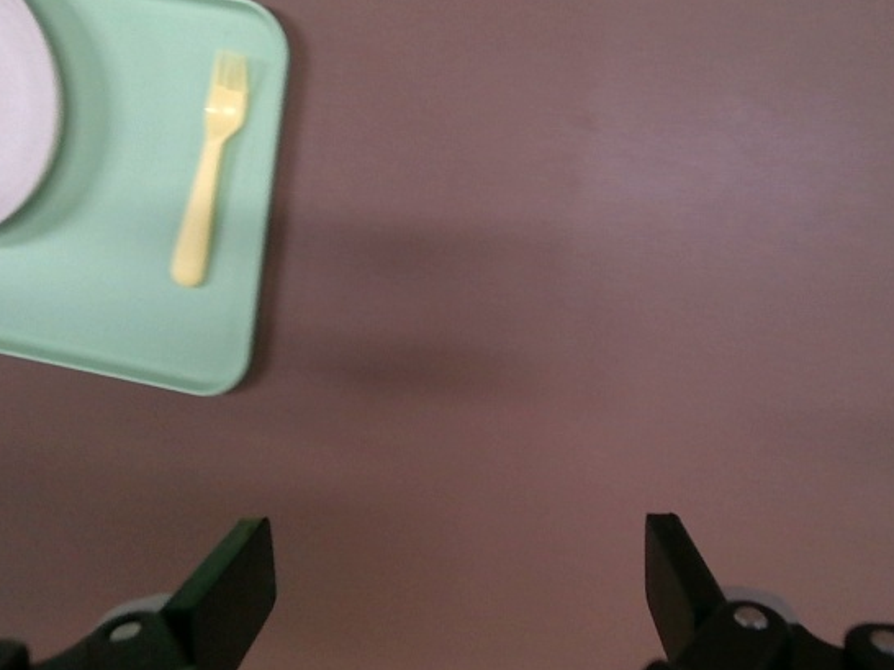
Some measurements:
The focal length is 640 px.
<question>Need the left-right offset of the tray at <74, 287> wrt the fingertips. (in millimetres)</question>
<answer>Best guess: 288mm to the left.</answer>
<question>How far is it, along the gripper's heading, from the fingertips to the tray at <74, 287> in millimetres?</question>
<answer>The tray at <74, 287>: 288mm.</answer>
<question>Shift needed to aim at the fork at <226, 99>, excluding any forward motion in millimetres?</question>
<answer>Just 165mm to the left and 157mm up.</answer>
<question>Relative to the claw's center line in the wrist camera, how far up or down is the tray at <74, 287> in millimetres?</question>
<answer>32mm up relative to the gripper axis.</answer>
<question>how far in front of the tool tip is the fork at <226, 99>, along the approach
(in millimetres)</question>
<answer>That'd be 266mm.</answer>
